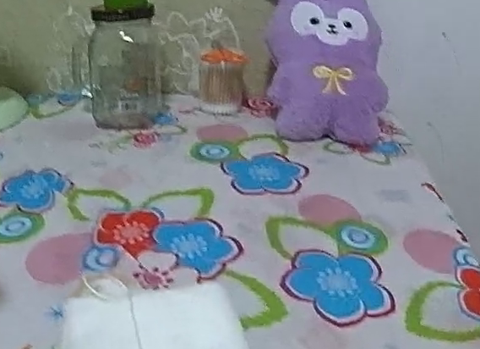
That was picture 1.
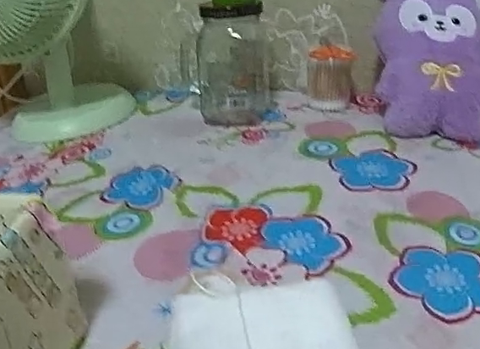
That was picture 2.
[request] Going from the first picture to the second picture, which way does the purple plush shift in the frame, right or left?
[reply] right
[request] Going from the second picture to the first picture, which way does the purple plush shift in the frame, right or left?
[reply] left
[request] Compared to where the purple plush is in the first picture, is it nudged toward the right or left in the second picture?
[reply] right
